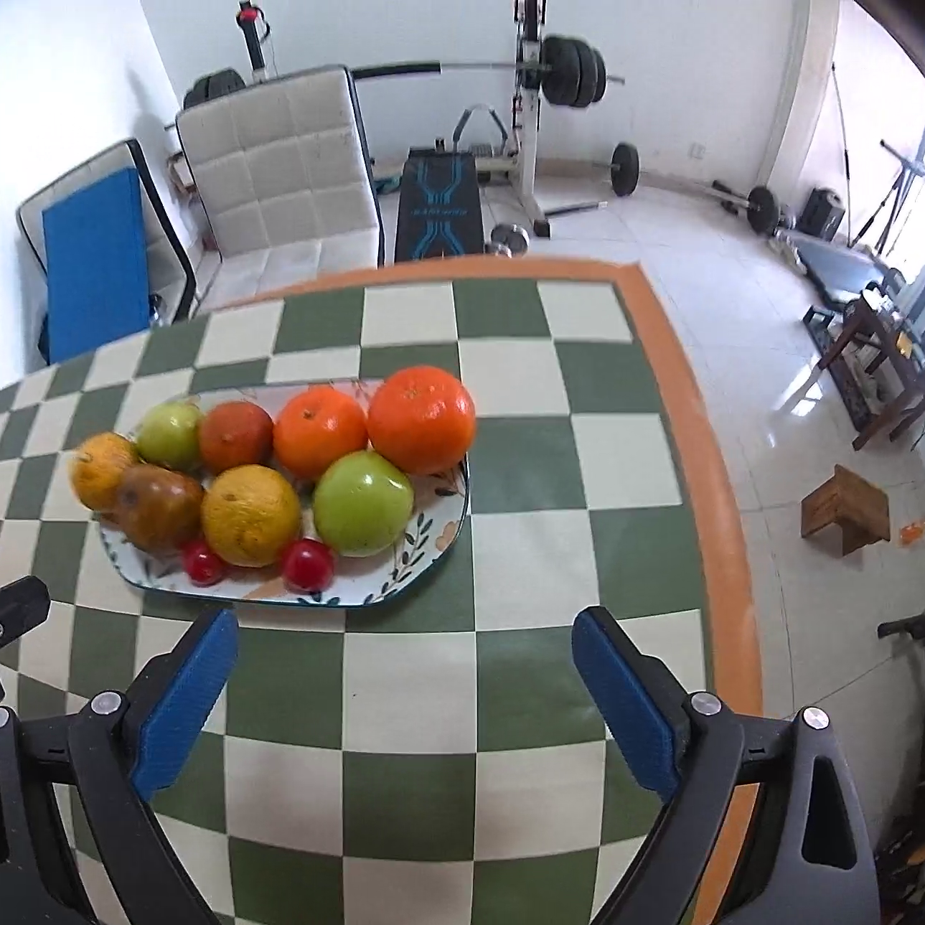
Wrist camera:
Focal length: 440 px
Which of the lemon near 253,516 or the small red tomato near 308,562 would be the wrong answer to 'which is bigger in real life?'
The small red tomato
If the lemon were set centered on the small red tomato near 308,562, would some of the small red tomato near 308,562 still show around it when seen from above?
No
